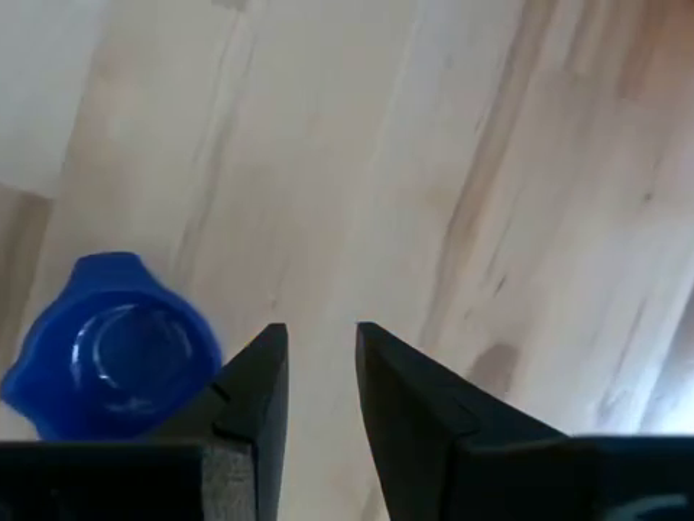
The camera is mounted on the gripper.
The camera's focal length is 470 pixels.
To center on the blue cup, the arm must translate left.
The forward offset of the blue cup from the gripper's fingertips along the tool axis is 2 cm.
